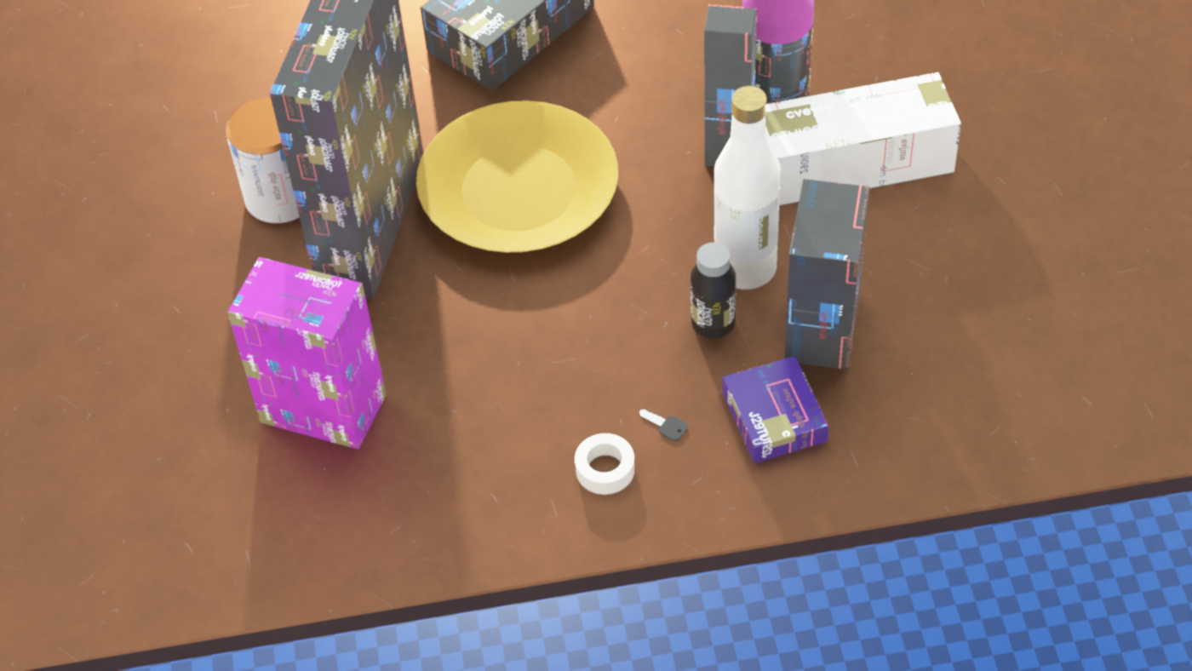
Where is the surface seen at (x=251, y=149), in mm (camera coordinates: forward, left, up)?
(1967, 329, 178)

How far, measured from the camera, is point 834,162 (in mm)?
2004

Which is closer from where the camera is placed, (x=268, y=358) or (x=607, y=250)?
(x=268, y=358)

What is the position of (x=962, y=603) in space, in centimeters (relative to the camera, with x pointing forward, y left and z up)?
(276.2, -49.2, -35.9)

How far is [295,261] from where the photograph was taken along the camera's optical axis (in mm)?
2022

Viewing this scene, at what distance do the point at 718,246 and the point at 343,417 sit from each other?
0.374m

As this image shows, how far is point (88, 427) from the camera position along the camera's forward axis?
6.267ft

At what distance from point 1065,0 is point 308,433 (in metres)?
0.938

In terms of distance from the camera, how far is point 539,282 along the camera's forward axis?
199.2cm

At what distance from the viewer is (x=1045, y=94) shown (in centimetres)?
211.4

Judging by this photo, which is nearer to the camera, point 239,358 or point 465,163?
point 239,358

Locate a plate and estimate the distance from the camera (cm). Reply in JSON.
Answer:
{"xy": [517, 176], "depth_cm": 207.2}

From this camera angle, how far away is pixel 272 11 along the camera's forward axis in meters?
2.240

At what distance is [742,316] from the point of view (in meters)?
1.956

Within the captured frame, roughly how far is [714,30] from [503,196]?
0.283 metres

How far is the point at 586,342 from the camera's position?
6.382ft

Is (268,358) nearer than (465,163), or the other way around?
(268,358)

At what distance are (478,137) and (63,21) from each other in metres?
0.505
